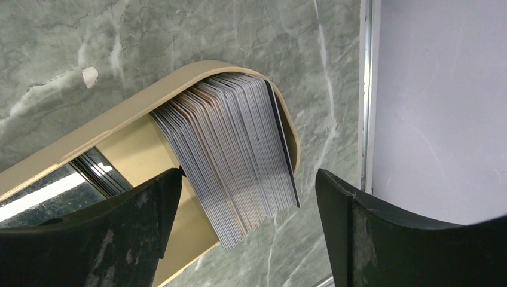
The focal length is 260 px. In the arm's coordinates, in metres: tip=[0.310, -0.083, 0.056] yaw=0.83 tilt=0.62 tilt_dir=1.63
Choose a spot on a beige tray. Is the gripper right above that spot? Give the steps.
Beige tray: at (143, 140)
Where the gripper would land: (248, 174)
Offset right in the picture ~ -0.050 m
Offset up in the picture ~ 0.012 m
Picture right, in the arm's axes = (cos(yaw), sin(yaw)) = (cos(0.83), sin(0.83)) = (0.675, 0.738)
Picture up, in the arm's axes = (-sin(yaw), cos(yaw)) = (-0.738, 0.675)
Move = offset right * picture right + offset up * picture up = -0.050 * (0.675, 0.738) + 0.012 * (-0.738, 0.675) = (-0.043, -0.029) m
Target = tip + move = (0.310, -0.083) + (-0.043, -0.029) = (0.267, -0.112) m
Length of the move = sqrt((-0.043)**2 + (-0.029)**2) = 0.052 m
Lined up (within 0.02 m)? 0.052 >= 0.02, so no
